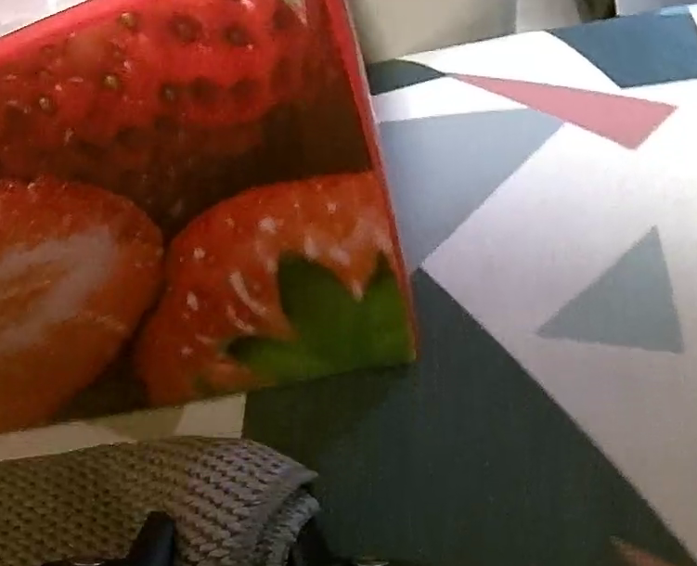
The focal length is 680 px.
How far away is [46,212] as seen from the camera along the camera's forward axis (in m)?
0.170

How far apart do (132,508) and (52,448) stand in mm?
101

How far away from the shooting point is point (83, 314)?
0.192 m

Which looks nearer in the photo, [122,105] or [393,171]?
[122,105]

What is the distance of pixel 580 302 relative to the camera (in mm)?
217

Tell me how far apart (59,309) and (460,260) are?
13.8 cm

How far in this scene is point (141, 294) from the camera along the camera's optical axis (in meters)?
0.188

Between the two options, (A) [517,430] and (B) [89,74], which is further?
(A) [517,430]

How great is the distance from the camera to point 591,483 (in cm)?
16.5

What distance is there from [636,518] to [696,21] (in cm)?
36.3

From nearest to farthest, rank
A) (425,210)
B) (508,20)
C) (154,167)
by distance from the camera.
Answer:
(154,167) → (425,210) → (508,20)

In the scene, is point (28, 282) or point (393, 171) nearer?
point (28, 282)

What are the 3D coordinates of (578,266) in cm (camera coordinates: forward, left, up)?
(23.1, -8.0, 0.7)

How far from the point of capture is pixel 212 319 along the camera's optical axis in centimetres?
19.6

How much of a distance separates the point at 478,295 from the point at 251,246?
0.282ft

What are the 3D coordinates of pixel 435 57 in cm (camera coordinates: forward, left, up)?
(41.4, -5.7, 13.9)

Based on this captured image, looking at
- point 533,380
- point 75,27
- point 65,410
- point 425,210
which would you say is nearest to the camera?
point 75,27

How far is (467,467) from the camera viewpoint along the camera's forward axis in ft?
0.586

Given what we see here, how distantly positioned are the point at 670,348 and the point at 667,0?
94.0 cm

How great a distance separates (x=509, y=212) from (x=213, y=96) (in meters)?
0.144

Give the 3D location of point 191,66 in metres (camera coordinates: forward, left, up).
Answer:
(0.149, 0.034, 0.050)

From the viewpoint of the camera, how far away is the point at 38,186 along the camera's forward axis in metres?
0.164

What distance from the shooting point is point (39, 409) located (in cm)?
21.6
